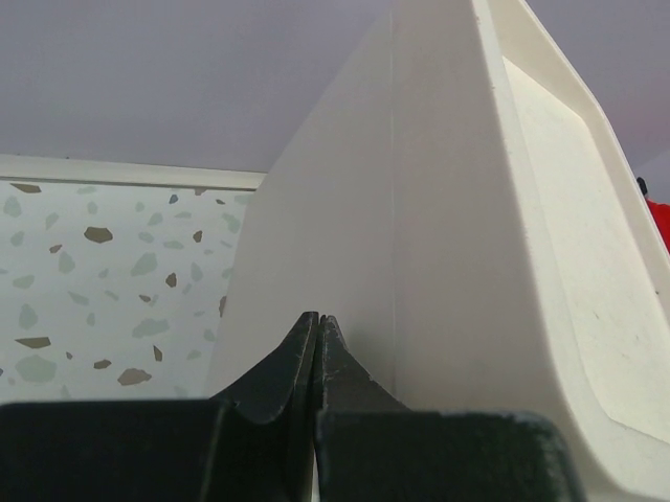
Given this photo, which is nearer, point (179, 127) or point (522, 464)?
point (522, 464)

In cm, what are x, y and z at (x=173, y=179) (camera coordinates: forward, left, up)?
(38.3, 15.9, 7.1)

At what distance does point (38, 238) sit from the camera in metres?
0.29

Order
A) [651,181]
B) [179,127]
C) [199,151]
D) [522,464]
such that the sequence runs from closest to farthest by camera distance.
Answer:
[522,464] → [179,127] → [199,151] → [651,181]

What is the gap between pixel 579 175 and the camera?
0.26 meters

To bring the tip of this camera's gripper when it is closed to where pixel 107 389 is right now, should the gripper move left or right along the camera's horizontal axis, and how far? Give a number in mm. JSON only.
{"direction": "left", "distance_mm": 151}

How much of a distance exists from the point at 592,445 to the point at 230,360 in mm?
235

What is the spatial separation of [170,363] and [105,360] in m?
0.04

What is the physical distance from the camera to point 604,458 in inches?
3.35

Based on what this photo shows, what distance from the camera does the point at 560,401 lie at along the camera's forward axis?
8.6 centimetres

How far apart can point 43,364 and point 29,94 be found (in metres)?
0.19

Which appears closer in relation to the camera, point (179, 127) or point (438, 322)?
point (438, 322)

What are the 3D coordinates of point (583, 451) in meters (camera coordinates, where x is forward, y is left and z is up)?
(0.085, -0.051, -0.042)

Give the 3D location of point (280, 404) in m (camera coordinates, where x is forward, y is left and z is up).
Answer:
(0.071, 0.011, -0.026)

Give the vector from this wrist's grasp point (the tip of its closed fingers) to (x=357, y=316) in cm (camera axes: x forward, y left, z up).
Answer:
(1.3, -1.4, 0.0)

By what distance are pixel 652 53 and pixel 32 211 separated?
2.102ft

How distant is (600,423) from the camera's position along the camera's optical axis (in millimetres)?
90

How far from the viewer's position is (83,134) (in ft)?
1.08

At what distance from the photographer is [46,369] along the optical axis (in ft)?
0.86

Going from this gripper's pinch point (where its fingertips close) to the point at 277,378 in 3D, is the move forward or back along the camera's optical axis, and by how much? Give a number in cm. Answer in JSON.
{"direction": "back", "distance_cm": 6.2}

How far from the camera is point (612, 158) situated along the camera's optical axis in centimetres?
29.1

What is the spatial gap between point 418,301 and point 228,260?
0.27 m

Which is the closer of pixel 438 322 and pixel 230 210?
pixel 438 322

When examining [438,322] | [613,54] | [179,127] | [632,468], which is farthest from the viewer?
[613,54]

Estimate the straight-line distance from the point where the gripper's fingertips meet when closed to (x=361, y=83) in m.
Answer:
0.15

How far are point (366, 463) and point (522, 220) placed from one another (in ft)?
0.31

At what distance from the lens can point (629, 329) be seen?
0.677 feet
